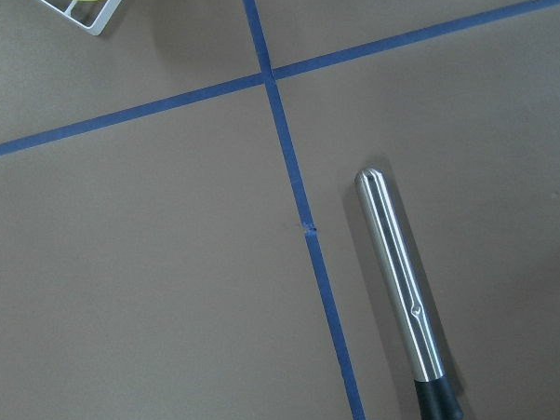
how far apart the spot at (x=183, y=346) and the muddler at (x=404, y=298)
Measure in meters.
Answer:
~0.187 meters
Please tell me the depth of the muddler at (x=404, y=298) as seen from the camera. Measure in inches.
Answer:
About 13.5 inches.
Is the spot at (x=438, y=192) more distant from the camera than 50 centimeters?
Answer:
no
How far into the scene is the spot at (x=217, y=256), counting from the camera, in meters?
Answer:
About 0.366 meters.
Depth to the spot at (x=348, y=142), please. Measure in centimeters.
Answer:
Roughly 36.8 centimeters.
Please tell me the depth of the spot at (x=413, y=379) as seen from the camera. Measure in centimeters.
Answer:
Around 34.6 centimeters.
